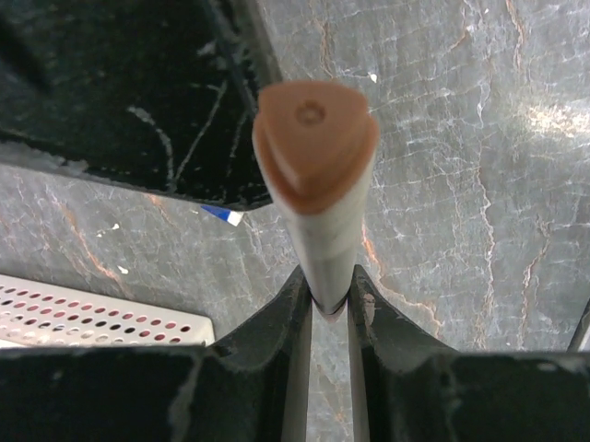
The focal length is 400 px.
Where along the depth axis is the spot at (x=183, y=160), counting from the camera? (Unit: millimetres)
57 millimetres.
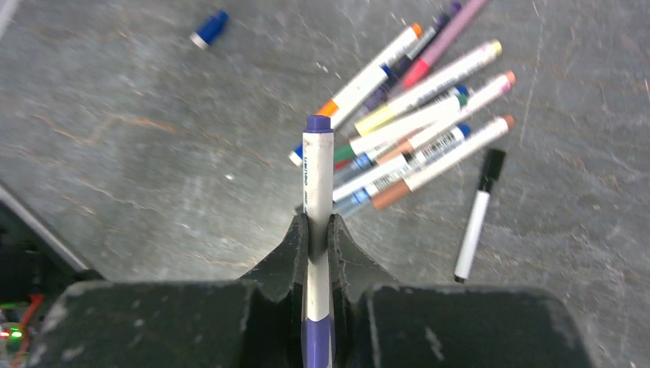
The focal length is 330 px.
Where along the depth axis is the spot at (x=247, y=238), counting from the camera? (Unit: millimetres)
301 millimetres.
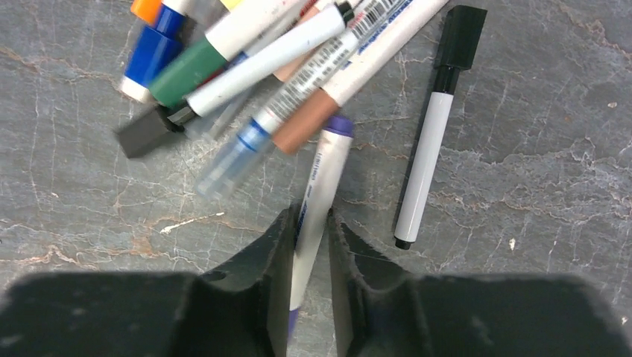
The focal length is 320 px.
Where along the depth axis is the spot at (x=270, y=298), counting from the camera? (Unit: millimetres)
62 millimetres.
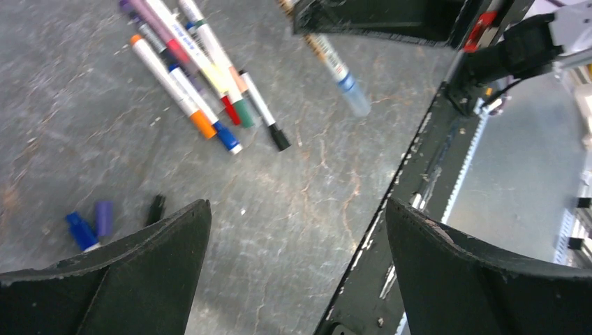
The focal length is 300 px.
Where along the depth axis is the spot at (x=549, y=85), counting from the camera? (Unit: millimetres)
709 millimetres.
